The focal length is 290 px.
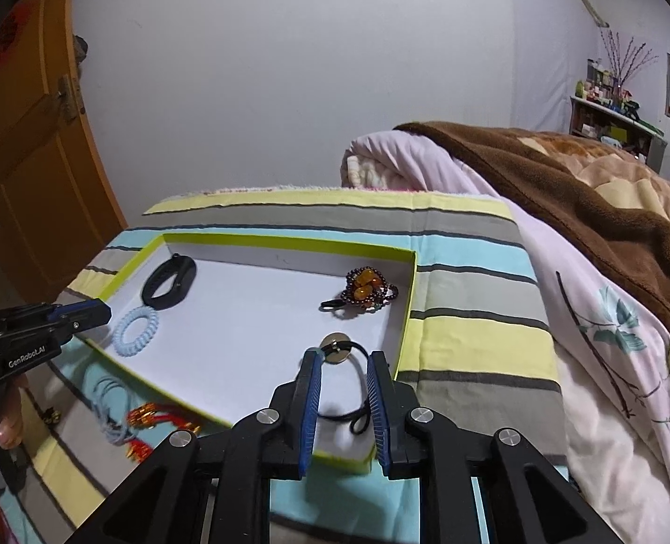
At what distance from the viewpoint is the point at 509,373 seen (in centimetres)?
14.9

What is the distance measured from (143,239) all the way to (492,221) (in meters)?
0.47

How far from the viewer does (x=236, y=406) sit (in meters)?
0.16

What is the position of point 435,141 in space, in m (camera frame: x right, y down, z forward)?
(0.202, -0.268, 0.520)

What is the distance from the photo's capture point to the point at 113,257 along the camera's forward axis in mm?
337

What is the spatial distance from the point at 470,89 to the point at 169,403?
1669 mm

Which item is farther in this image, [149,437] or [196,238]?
[196,238]

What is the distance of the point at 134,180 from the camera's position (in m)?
1.07

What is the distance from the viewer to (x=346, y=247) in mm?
225

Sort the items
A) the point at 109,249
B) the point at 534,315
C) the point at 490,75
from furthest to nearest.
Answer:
the point at 490,75 → the point at 109,249 → the point at 534,315

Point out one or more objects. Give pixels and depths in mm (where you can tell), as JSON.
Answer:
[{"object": "black wristband", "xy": [170, 283]}, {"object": "round charm", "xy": [344, 349], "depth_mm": 180}, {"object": "pale blue spiral hair tie", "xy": [135, 332]}, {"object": "pale blue cord", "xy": [109, 410]}]

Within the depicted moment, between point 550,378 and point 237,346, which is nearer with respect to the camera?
point 550,378

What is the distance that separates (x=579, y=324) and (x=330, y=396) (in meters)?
0.29

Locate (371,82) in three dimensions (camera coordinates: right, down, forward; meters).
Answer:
(0.155, -0.853, 1.084)

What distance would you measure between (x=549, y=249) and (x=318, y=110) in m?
1.13

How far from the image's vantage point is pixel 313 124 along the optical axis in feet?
3.80

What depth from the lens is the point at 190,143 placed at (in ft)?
3.49

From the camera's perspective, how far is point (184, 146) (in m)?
1.06
